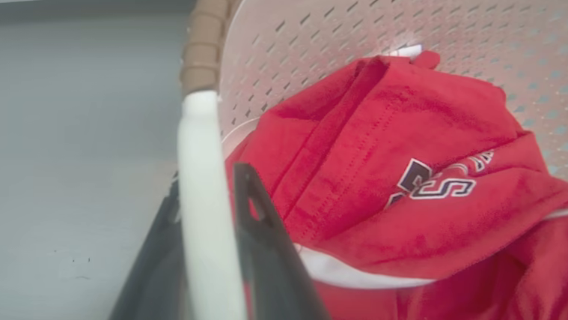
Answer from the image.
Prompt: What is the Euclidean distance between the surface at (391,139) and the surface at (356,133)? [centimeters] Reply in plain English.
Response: approx 1.8 cm

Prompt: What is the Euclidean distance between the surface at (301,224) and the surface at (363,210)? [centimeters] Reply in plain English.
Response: approx 3.2 cm

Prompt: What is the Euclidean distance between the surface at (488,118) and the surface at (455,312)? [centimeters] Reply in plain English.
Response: approx 9.9 cm

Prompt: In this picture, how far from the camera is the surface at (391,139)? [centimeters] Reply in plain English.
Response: Somewhere near 19.8 cm.

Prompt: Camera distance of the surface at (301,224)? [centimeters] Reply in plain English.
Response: Looks like 19.5 cm.

